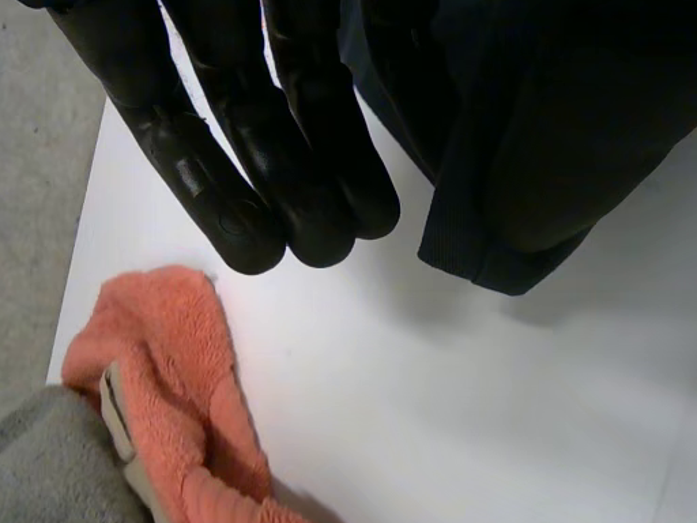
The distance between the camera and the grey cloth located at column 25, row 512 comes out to 25.1 cm.
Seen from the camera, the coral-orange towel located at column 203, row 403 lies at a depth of 25.8 cm.
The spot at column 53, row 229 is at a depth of 53.6 cm.
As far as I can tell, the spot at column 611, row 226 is 14.8 cm from the camera.
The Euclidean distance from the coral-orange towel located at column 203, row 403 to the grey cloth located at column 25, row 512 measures 9.3 cm.
